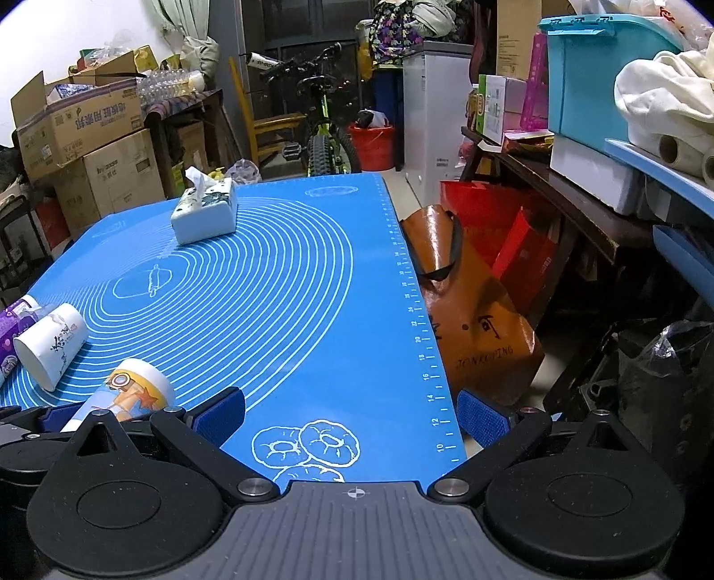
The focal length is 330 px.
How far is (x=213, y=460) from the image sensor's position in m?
0.064

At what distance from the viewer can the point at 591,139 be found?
0.439 m

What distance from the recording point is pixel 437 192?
1.443 meters

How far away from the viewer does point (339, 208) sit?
1.596 feet

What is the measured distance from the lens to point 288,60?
1.103 m

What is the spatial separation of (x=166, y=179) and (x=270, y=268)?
1.255 metres

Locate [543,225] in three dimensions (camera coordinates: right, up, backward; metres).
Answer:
(0.486, 0.229, -0.745)

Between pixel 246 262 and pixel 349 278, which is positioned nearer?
pixel 349 278

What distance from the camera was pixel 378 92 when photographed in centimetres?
194.4

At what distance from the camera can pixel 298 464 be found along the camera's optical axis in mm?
191

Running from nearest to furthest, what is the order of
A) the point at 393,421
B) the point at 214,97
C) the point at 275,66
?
1. the point at 393,421
2. the point at 275,66
3. the point at 214,97

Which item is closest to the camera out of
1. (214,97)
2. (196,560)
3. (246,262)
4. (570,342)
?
(196,560)

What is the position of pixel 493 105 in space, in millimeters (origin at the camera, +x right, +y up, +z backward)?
(406, 614, -778)

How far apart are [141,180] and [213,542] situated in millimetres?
1427

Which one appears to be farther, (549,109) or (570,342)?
(570,342)

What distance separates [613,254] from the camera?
372 millimetres

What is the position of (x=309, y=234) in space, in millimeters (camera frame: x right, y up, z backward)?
(-60, 104, -427)

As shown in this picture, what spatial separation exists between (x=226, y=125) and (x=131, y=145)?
3.274 feet

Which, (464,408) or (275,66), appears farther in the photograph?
(275,66)

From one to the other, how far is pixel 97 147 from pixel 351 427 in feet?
4.066

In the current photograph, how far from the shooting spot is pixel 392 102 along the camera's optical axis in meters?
1.844

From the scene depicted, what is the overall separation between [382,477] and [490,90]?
1.043m

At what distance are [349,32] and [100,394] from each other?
3243mm
